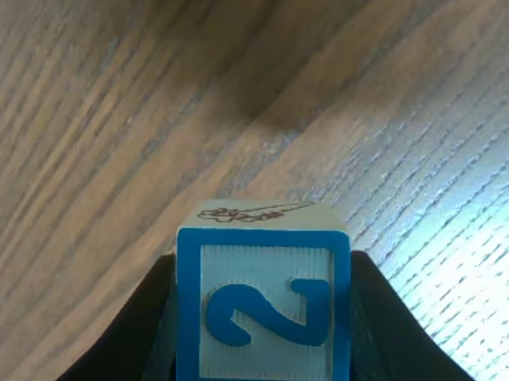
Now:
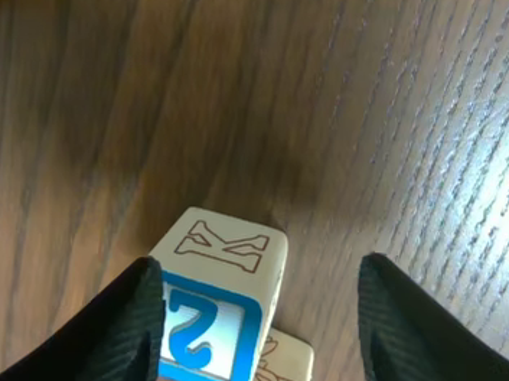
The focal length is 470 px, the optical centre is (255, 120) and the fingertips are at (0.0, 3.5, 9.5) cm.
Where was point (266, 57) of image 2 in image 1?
[411, 126]
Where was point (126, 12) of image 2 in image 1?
[314, 46]
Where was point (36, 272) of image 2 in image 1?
[128, 208]
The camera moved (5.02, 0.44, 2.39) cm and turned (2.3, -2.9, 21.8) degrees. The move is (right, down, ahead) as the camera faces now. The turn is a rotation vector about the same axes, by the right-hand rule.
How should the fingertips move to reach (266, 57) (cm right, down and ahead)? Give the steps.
In image 1: (411, 126)
Lens distortion: small
Without the rotation = (411, 126) rotated by (-2.3, 2.9, -21.8) degrees = (432, 81)
Shift in x = 432 - 266 = 166 px
Pixels from centre = 432 - 255 = 177 px
Depth = (focal length * move right - pixels from centre * move ahead) / shift = (470 * 5.02 - 177 * 2.39) / 166 = (2359.4 - 423.03) / 166 = 1936.37 / 166 = 11.7 cm
Right of the camera = (x - centre x) * depth / focal length = (266 - 255) * 11.7 / 470 = 0.3 cm
Down from the camera = (y - centre y) * depth / focal length = (57 - 120) * 11.7 / 470 = -1.6 cm
Offset = (right, down, depth) - fingertips = (0.3, -1.6, 11.7) - (0.0, 3.5, 9.5) = (0.3, -5.1, 2.2) cm
Between the fingers? no
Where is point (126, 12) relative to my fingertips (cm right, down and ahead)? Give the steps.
In image 1: (314, 46)
Lens distortion: small
Without the rotation = (314, 46) rotated by (-2.3, 2.9, -21.8) degrees = (309, 43)
Shift in x = 309 - 126 = 183 px
Pixels from centre = 309 - 255 = 54 px
Depth = (focal length * move right - pixels from centre * move ahead) / shift = (470 * 5.02 - 54 * 2.39) / 183 = (2359.4 - 129.06) / 183 = 2230.34 / 183 = 12.2 cm
Right of the camera = (x - centre x) * depth / focal length = (126 - 255) * 12.2 / 470 = -3.3 cm
Down from the camera = (y - centre y) * depth / focal length = (12 - 120) * 12.2 / 470 = -2.8 cm
Offset = (right, down, depth) - fingertips = (-3.3, -2.8, 12.2) - (0.0, 3.5, 9.5) = (-3.3, -6.3, 2.7) cm
Between the fingers? no
